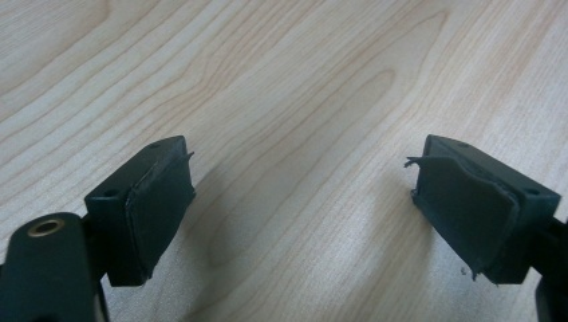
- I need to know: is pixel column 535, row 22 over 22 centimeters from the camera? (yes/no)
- No
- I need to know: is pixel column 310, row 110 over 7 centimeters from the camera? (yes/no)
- Yes
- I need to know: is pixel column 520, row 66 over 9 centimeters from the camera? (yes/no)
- Yes
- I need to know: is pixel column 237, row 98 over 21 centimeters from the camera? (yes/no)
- No
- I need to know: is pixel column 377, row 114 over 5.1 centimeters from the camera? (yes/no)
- Yes
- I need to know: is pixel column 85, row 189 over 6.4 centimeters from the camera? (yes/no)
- Yes
